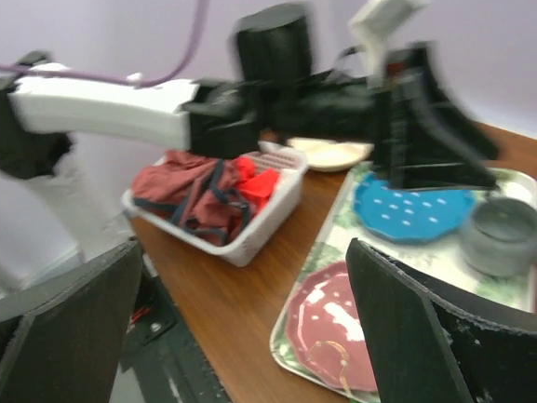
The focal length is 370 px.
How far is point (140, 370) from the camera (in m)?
0.593
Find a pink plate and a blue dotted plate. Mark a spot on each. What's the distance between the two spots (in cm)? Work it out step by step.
Pink plate: at (325, 334), depth ≈ 52.7 cm
Blue dotted plate: at (401, 216), depth ≈ 62.3 cm
Gap in the image plane ≈ 22.5 cm
Depth gap = 62.3 - 52.7 = 9.6 cm
Total distance = √(gap in the image plane² + depth gap²) = √(22.5² + 9.6²) = 24.5 cm
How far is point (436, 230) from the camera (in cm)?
58.0
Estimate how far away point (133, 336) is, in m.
0.643
